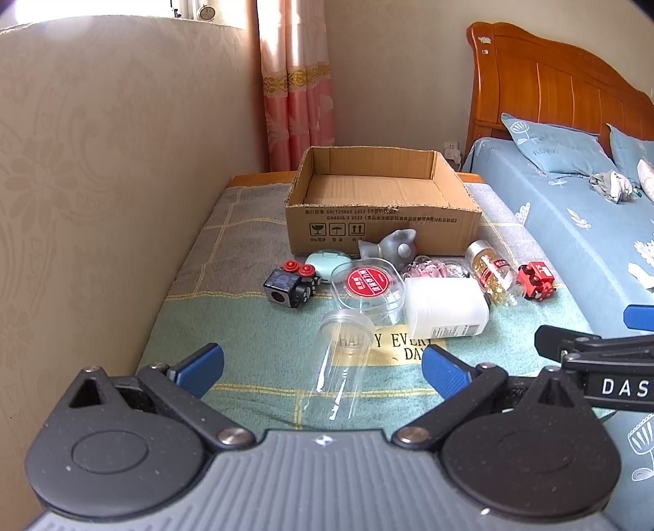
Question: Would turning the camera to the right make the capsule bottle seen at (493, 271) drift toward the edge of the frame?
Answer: no

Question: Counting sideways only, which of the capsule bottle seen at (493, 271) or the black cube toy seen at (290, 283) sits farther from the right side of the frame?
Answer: the black cube toy

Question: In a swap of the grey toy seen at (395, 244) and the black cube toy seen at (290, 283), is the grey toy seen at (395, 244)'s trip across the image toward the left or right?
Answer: left

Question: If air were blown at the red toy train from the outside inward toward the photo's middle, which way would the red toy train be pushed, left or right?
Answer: left

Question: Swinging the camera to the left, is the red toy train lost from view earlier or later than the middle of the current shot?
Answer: earlier

